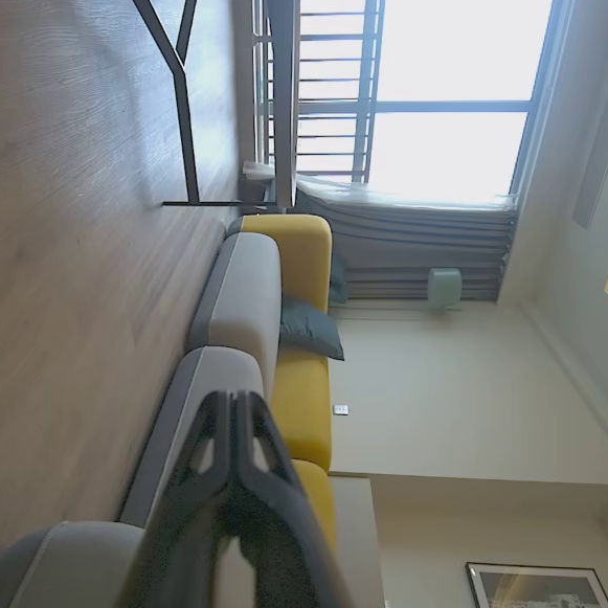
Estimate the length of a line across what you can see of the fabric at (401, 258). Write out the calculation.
True size ≈ 70.8 cm
Opposite edges: (398, 298), (407, 205)
Apparent size = √((407 - 398)² + (298 - 205)²) = 93 px
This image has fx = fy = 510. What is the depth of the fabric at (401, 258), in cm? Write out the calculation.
Depth = focal length × true size / apparent size = 510 × 70.8 / 93 = 388.3 cm
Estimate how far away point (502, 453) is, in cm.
264.4
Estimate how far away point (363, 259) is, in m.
3.864
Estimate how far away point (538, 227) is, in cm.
340.0
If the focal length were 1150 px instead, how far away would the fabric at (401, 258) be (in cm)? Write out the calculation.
Depth = focal length × true size / apparent size = 1150 × 70.8 / 93 = 875.5 cm
